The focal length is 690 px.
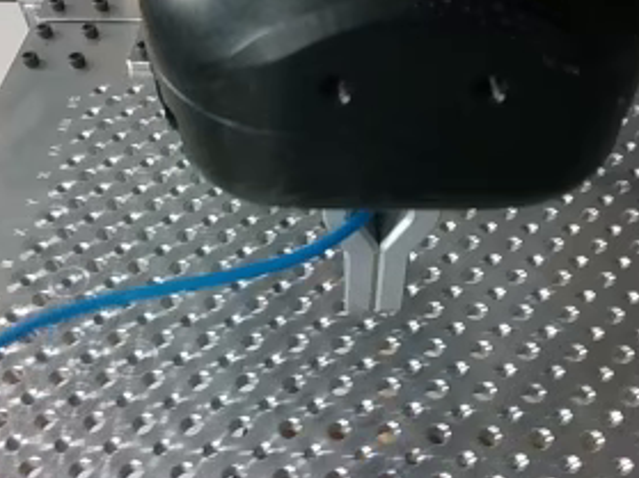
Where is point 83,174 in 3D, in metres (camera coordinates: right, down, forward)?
(-0.127, -0.035, 0.378)

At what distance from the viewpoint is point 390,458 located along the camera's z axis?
272mm

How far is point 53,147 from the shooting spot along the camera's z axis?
1.281 feet

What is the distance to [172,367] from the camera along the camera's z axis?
0.300 m

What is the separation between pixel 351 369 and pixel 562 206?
14.3 centimetres

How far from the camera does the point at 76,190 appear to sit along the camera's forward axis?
0.368 meters

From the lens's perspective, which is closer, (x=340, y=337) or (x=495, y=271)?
(x=340, y=337)

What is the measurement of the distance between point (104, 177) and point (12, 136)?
0.219 ft

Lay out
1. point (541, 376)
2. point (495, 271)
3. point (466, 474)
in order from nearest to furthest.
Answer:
point (466, 474), point (541, 376), point (495, 271)

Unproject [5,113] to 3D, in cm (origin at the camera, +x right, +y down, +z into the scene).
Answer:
(-18.2, -7.3, 40.8)

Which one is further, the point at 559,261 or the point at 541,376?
the point at 559,261

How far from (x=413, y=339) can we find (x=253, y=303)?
7.5cm

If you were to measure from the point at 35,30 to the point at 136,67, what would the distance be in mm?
82

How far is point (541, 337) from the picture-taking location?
30.8 cm

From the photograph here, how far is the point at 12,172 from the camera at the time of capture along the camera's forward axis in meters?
0.377

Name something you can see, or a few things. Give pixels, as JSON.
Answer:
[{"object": "blue cable", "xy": [115, 300]}]

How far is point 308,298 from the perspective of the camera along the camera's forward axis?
321 mm

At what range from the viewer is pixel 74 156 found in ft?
1.266
